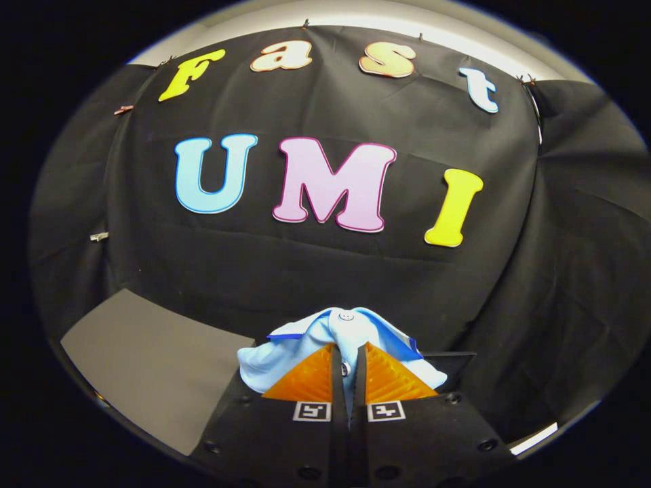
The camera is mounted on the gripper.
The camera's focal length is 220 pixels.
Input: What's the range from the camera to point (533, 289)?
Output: ~527 mm
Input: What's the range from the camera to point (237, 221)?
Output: ~703 mm
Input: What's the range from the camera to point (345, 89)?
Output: ~524 mm
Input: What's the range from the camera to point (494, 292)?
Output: ~720 mm
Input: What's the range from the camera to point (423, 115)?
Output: ~533 mm
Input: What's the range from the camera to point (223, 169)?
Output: ~637 mm
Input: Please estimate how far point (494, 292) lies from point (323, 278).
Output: ~742 mm
